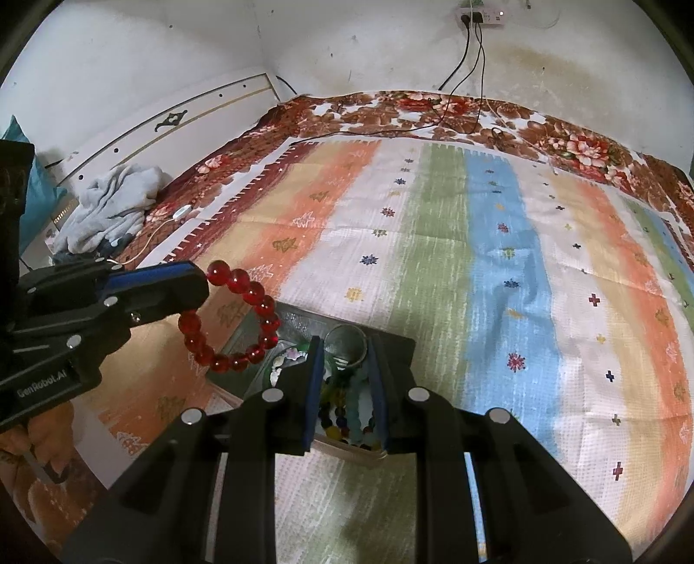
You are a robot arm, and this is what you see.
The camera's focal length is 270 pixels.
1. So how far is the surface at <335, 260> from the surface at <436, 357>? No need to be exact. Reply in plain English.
That's roughly 18 centimetres.
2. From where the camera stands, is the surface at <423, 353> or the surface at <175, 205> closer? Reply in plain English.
The surface at <423, 353> is the nearer one.
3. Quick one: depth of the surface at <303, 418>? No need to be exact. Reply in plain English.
It's 7 centimetres away.
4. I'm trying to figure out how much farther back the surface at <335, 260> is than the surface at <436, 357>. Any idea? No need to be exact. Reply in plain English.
11 centimetres farther.
